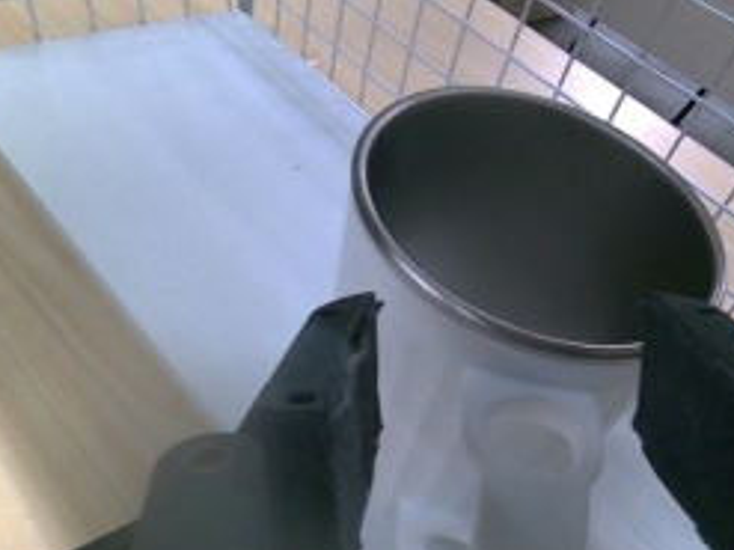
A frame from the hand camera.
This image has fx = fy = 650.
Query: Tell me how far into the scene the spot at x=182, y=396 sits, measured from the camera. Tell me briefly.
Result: Roughly 22.7 cm from the viewpoint.
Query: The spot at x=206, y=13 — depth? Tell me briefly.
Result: Its depth is about 37.9 cm.
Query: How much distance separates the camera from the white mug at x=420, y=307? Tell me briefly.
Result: That's 10.4 cm.
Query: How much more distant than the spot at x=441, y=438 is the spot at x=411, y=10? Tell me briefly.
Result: by 32.0 cm
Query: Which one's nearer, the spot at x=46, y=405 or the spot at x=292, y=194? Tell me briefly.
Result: Pretty sure it's the spot at x=46, y=405.
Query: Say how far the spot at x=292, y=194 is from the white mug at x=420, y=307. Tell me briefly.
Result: approx 19.0 cm
